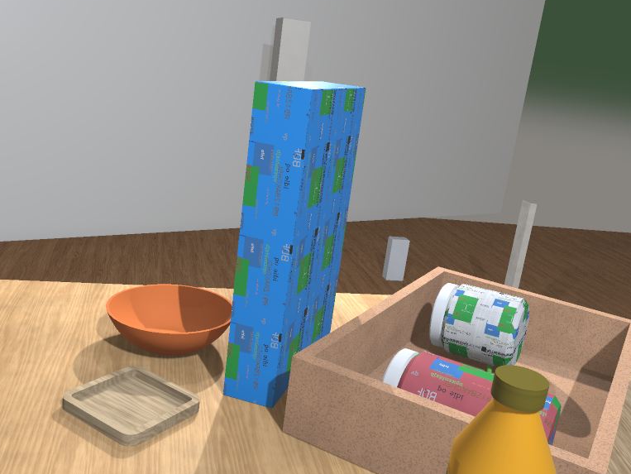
- the jar seen at (480, 323) to the bowl seen at (169, 317) dist (centimeters): 36.1
- the bowl seen at (169, 317) z distance from camera (centimeters): 78.4
- the jar seen at (480, 323) compared to the tray seen at (131, 404), nearer: tray
- distance the box seen at (290, 230) to the tray seen at (131, 404) (centimeters): 21.8
- nearer item, the spot at pixel (41, 378) vs the spot at pixel (32, 463): spot at pixel (32, 463)
- the box seen at (290, 230) distance from lens (centimeters): 58.8
- line length the spot at pixel (32, 463) to the spot at pixel (565, 367) (centimeters): 60.4
